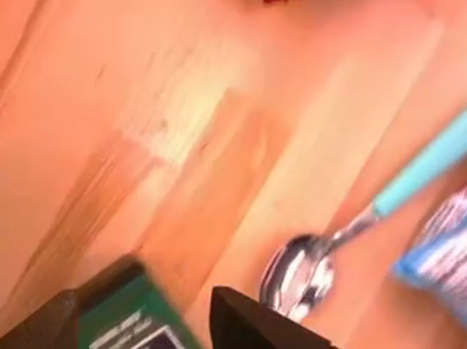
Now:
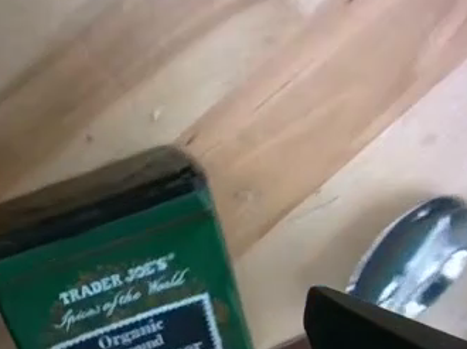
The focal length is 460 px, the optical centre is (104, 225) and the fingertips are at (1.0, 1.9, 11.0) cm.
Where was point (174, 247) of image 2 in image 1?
[140, 305]
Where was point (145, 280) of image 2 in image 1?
[131, 327]
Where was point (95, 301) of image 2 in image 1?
[108, 345]
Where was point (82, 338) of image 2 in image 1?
out of view
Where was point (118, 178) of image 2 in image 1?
[104, 277]
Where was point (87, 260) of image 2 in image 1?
[98, 324]
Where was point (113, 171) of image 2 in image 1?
[104, 273]
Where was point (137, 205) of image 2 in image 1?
[117, 288]
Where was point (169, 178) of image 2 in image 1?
[126, 272]
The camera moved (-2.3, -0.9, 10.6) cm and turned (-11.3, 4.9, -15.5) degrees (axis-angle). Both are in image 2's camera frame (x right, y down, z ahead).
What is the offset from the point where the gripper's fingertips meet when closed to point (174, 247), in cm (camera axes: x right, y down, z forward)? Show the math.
Same point in image 1: (140, 305)
Lens distortion: small
With the camera's turn undone = (140, 305) rotated by (11.3, -4.9, 15.5) degrees = (91, 216)
Disparity in x = 91 − 174 = -83 px
Pixels from centre = 91 − 104 = -13 px
Depth = (focal length × move right − pixels from centre × move ahead) ÷ disparity = (460 × (-2.3) − (-13) × 10.6) ÷ (-83) = (-1058 − (-137.8)) ÷ (-83) = -920.2 ÷ (-83) = 11.1 cm
Right of the camera = (x − centre x) × depth ÷ focal length = (174 − 104) × 11.1 ÷ 460 = 1.7 cm
Down from the camera = (y − centre y) × depth ÷ focal length = (247 − 225) × 11.1 ÷ 460 = 0.5 cm
Offset = (right, down, depth) − fingertips = (1.7, 0.5, 11.1) − (1.0, 1.9, 11.0) = (0.7, -1.4, 0.1) cm
Between the fingers? maybe
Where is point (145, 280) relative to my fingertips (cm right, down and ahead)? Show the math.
Same point in image 1: (131, 327)
Lens distortion: small
With the camera's turn undone = (131, 327) rotated by (11.3, -4.9, 15.5) degrees = (76, 234)
Disparity in x = 76 − 145 = -69 px
Pixels from centre = 76 − 104 = -28 px
Depth = (focal length × move right − pixels from centre × move ahead) ÷ disparity = (460 × (-2.3) − (-28) × 10.6) ÷ (-69) = (-1058 − (-296.8)) ÷ (-69) = -761.2 ÷ (-69) = 11.0 cm
Right of the camera = (x − centre x) × depth ÷ focal length = (145 − 104) × 11.0 ÷ 460 = 1.0 cm
Down from the camera = (y − centre y) × depth ÷ focal length = (280 − 225) × 11.0 ÷ 460 = 1.3 cm
Offset = (right, down, depth) − fingertips = (1.0, 1.3, 11.0) − (1.0, 1.9, 11.0) = (0.0, -0.6, 0.0) cm
Between the fingers? yes
